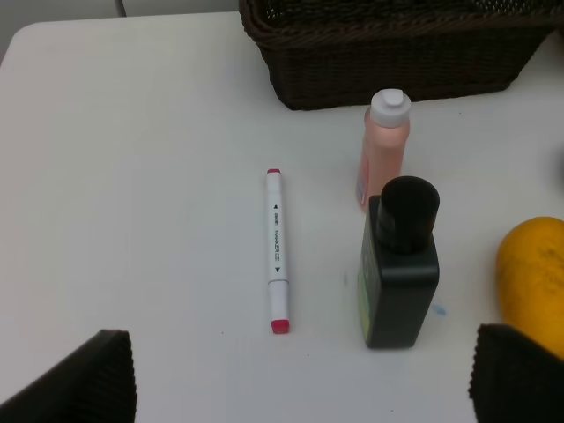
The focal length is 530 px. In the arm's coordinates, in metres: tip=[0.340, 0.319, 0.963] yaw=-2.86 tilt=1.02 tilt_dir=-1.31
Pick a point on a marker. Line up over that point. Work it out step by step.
Marker: pixel (278, 251)
Spot straight below the gripper: below the image
Offset right in the image ≈ -0.003 m
Offset up in the image ≈ 0.169 m
Image right, in the arm's axes = (cos(yaw), sin(yaw)) = (cos(-2.86), sin(-2.86)) = (-0.961, -0.278)
Image up, in the arm's axes = (-sin(yaw), cos(yaw)) = (0.278, -0.961)
Move = offset right × image right + offset up × image up = -0.003 × (-0.961, -0.278) + 0.169 × (0.278, -0.961) = (0.050, -0.162) m
Target = tip + move = (0.340, 0.319) + (0.050, -0.162) = (0.390, 0.157) m
Distance to move = √(0.050² + (-0.162)²) = 0.170 m
Lined up to begin with (within 0.02 m)? 0.170 ≥ 0.02, so no
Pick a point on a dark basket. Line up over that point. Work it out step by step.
Dark basket: pixel (397, 45)
Spot straight below the gripper: below the image
Offset right in the image ≈ 0.099 m
Offset up in the image ≈ 0.338 m
Image right, in the arm's axes = (cos(yaw), sin(yaw)) = (cos(-2.86), sin(-2.86)) = (-0.961, -0.278)
Image up, in the arm's axes = (-sin(yaw), cos(yaw)) = (0.278, -0.961)
Move = offset right × image right + offset up × image up = 0.099 × (-0.961, -0.278) + 0.338 × (0.278, -0.961) = (-0.001, -0.352) m
Target = tip + move = (0.340, 0.319) + (-0.001, -0.352) = (0.339, -0.033) m
Distance to move = √((-0.001)² + (-0.352)²) = 0.352 m
Lined up to begin with (within 0.02 m)? 0.352 ≥ 0.02, so no
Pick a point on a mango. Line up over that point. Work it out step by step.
Mango: pixel (533, 274)
Spot straight below the gripper: below the image
Offset right in the image ≈ 0.165 m
Offset up in the image ≈ 0.123 m
Image right, in the arm's axes = (cos(yaw), sin(yaw)) = (cos(-2.86), sin(-2.86)) = (-0.961, -0.278)
Image up, in the arm's axes = (-sin(yaw), cos(yaw)) = (0.278, -0.961)
Move = offset right × image right + offset up × image up = 0.165 × (-0.961, -0.278) + 0.123 × (0.278, -0.961) = (-0.124, -0.164) m
Target = tip + move = (0.340, 0.319) + (-0.124, -0.164) = (0.216, 0.155) m
Distance to move = √((-0.124)² + (-0.164)²) = 0.206 m
Lined up to begin with (within 0.02 m)? 0.206 ≥ 0.02, so no
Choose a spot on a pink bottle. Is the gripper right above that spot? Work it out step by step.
Pink bottle: pixel (385, 145)
Spot straight below the gripper: below the image
Offset right in the image ≈ 0.074 m
Offset up in the image ≈ 0.216 m
Image right, in the arm's axes = (cos(yaw), sin(yaw)) = (cos(-2.86), sin(-2.86)) = (-0.961, -0.278)
Image up, in the arm's axes = (-sin(yaw), cos(yaw)) = (0.278, -0.961)
Move = offset right × image right + offset up × image up = 0.074 × (-0.961, -0.278) + 0.216 × (0.278, -0.961) = (-0.011, -0.228) m
Target = tip + move = (0.340, 0.319) + (-0.011, -0.228) = (0.329, 0.091) m
Distance to move = √((-0.011)² + (-0.228)²) = 0.228 m
Lined up (within 0.02 m)? 0.228 ≥ 0.02, so no
